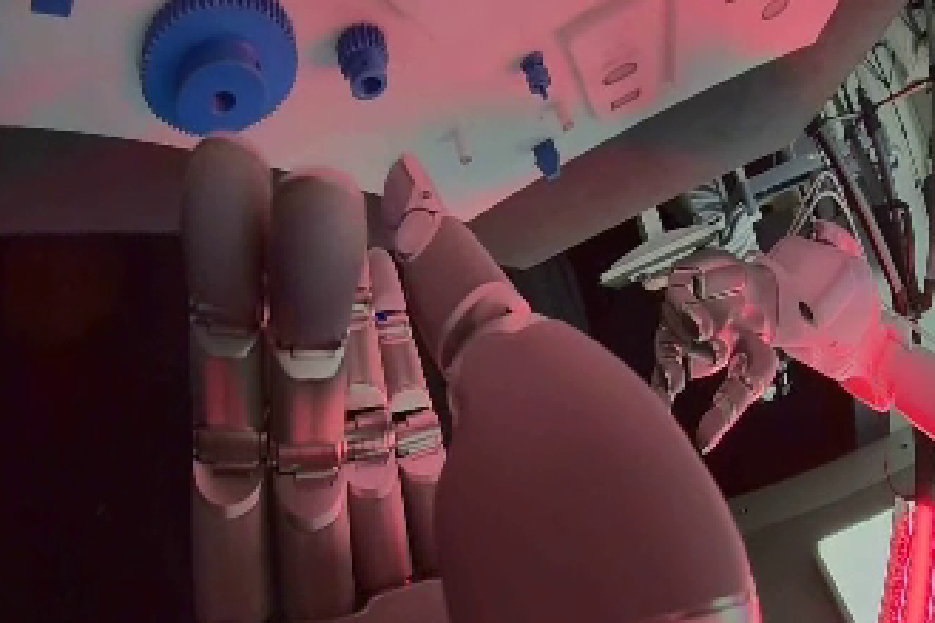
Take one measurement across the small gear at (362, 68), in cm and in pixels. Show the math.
Actual size ≈ 2.6 cm
Endpoints: (362, 24), (362, 98)
Size in the image = 98 - 24 = 74 px
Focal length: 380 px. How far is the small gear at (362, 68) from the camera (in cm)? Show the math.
Depth = focal length · actual size / size in the image = 380 · 2.6 / 74 = 13.4 cm
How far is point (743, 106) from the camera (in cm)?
33.4
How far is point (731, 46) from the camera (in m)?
0.210
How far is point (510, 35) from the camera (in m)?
0.171
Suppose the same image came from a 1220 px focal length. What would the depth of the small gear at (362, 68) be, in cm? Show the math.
Depth = focal length · actual size / size in the image = 1220 · 2.6 / 74 = 42.9 cm
